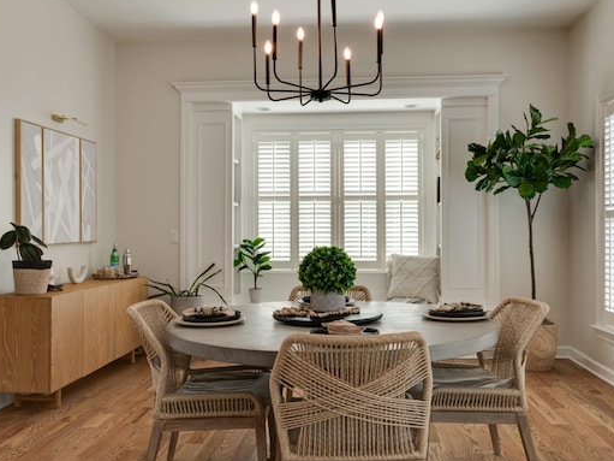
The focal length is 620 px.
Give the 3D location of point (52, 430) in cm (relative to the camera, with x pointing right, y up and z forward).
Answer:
(-142, -112, 347)

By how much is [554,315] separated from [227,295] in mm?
2875

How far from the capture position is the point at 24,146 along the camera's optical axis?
413 cm

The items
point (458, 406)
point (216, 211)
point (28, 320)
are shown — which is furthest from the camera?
point (216, 211)

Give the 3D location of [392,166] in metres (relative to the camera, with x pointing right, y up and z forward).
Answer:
(0.85, 0.63, 6.18)

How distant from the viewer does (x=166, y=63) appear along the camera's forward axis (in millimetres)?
5638

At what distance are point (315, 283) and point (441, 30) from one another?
3437 millimetres

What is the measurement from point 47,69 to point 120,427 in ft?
8.59

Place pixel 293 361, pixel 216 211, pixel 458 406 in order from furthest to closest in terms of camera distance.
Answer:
pixel 216 211, pixel 458 406, pixel 293 361

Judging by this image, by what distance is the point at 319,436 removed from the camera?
193cm

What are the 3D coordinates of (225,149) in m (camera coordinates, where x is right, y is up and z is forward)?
(-0.74, 0.73, 5.60)

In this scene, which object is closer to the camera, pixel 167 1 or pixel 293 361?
pixel 293 361

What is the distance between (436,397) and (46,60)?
3.68 metres

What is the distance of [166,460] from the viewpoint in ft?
9.86

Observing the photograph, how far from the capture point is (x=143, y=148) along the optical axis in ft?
18.5

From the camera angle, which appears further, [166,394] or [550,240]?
[550,240]

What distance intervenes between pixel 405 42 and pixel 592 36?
4.92ft

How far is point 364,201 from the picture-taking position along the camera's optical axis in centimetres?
619

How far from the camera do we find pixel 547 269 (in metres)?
5.33

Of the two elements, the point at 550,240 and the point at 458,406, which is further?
the point at 550,240

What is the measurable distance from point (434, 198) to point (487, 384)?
3647 millimetres

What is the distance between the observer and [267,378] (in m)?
2.77

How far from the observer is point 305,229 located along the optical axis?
6223 millimetres
